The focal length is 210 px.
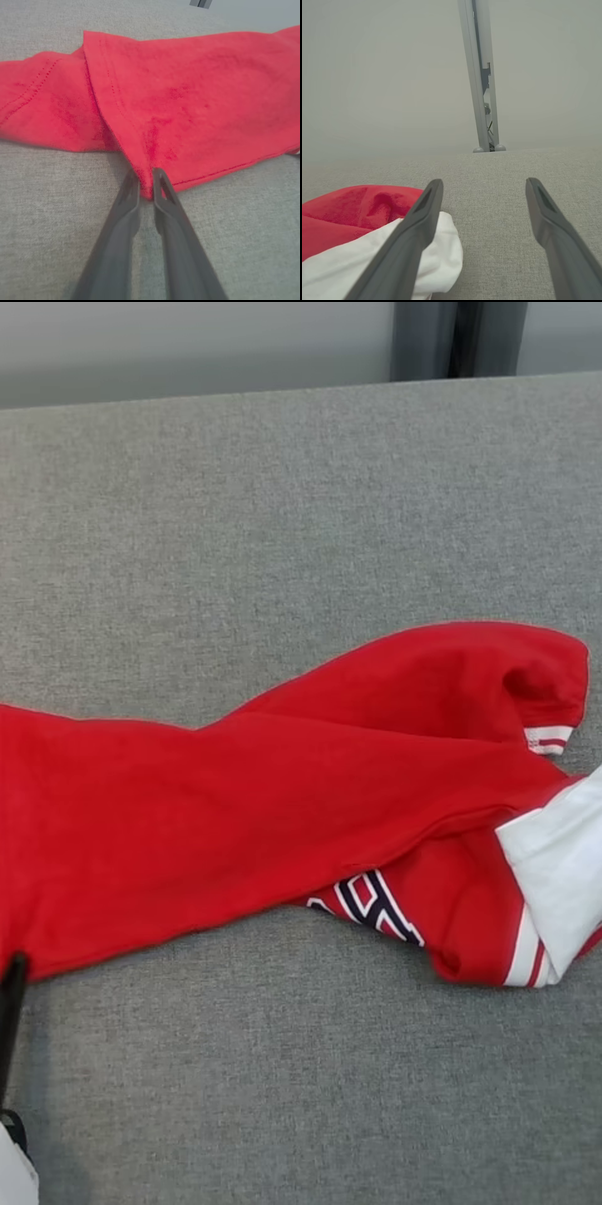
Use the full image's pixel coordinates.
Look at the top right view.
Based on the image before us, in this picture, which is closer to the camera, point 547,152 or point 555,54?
point 547,152

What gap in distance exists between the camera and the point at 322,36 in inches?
25.55

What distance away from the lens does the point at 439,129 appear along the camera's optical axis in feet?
2.345

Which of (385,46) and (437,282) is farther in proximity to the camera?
(385,46)

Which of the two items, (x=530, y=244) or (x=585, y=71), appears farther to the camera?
(x=585, y=71)

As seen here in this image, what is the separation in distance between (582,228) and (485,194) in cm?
12.5

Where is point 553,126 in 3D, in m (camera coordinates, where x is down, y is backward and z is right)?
(-0.078, -0.638, 0.328)

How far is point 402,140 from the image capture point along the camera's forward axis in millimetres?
758

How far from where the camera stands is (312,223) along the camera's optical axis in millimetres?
210

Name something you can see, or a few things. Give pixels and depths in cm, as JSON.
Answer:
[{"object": "grey upright post", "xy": [482, 83], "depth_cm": 63.5}, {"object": "white sleeve", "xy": [440, 258], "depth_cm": 14.8}]

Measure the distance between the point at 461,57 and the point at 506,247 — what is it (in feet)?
1.789

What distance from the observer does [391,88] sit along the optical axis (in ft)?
2.233

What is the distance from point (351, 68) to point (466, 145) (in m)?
0.416

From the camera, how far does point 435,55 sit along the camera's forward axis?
615mm

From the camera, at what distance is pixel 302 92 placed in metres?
0.739

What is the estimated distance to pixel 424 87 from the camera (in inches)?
26.06

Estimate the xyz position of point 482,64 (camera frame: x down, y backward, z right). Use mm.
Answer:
(-246, -610, 91)

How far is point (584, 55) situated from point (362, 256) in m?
0.664
